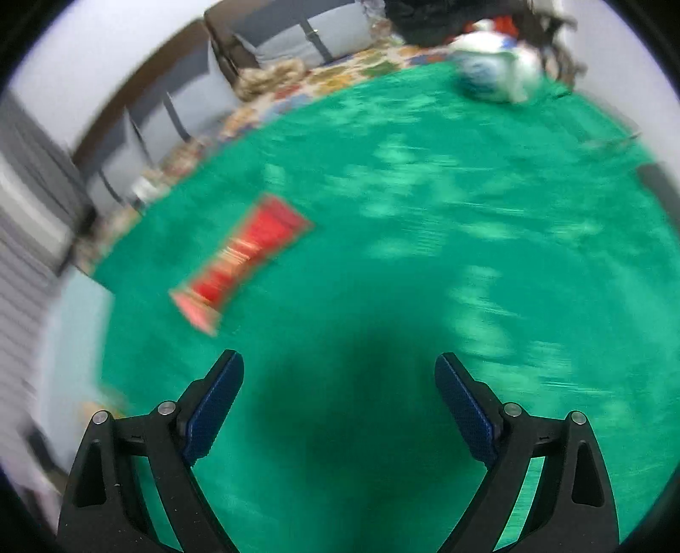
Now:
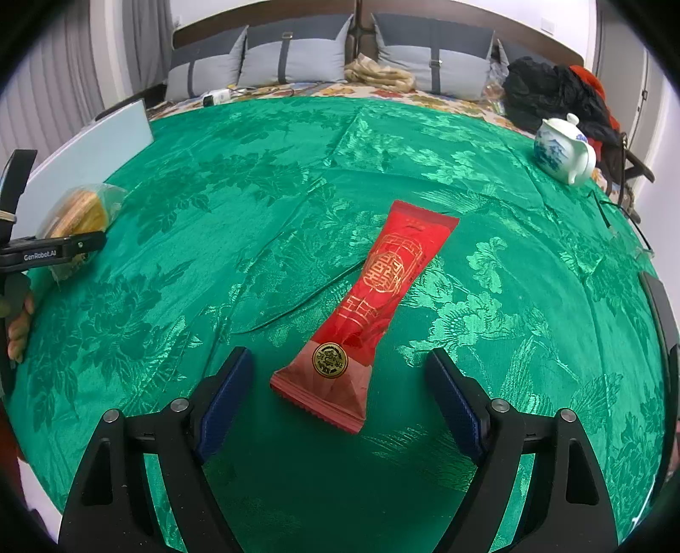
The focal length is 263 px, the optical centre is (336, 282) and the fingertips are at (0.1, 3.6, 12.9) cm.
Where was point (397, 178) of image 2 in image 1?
[344, 229]
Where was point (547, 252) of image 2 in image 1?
[538, 243]
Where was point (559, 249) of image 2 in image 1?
[549, 224]
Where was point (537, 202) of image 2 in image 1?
[499, 164]
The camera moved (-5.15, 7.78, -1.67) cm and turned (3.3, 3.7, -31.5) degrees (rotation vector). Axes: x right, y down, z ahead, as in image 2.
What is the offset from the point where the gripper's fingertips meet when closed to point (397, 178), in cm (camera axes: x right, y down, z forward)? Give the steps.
Match in image 1: (344, 229)
Lens distortion: too large to triangulate
Depth: about 22.0 cm
Right of the camera: about 5.5 cm
Down from the camera: about -9.4 cm
From the fingertips = (right, down, depth) - fingertips = (5.5, -9.4, 22.0) - (0.1, 3.6, 12.9) = (5.4, -13.0, 9.1) cm
Between the fingers? no
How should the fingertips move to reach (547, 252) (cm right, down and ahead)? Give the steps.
Match in image 1: (538, 243)
Lens distortion: too large to triangulate
Depth: about 16.3 cm
Right of the camera: about 17.2 cm
Down from the camera: about -2.4 cm
From the fingertips = (right, down, depth) - fingertips = (17.2, -2.4, 16.3) - (0.1, 3.6, 12.9) = (17.1, -6.0, 3.4) cm
Between the fingers? no
